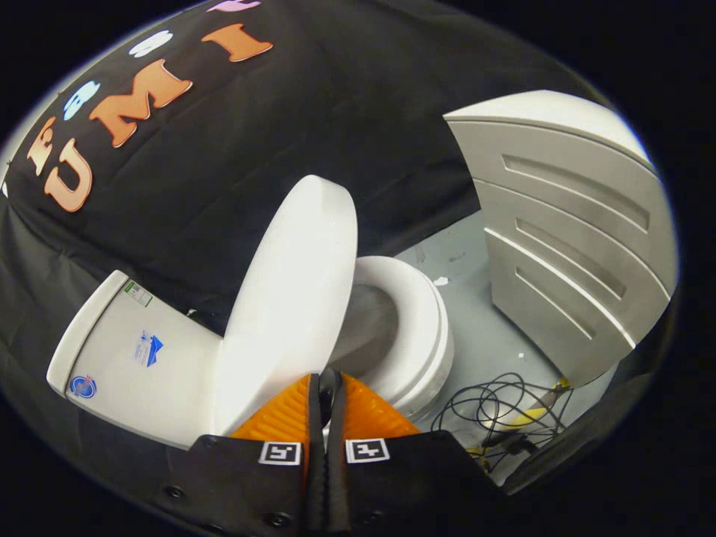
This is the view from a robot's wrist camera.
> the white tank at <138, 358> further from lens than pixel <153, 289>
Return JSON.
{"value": false}
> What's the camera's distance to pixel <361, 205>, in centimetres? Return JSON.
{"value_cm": 110.2}
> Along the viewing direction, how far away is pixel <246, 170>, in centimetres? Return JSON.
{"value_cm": 81.2}
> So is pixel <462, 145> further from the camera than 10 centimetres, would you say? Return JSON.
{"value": true}
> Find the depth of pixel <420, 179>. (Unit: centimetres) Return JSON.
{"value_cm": 111.6}
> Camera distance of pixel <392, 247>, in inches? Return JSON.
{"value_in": 50.9}
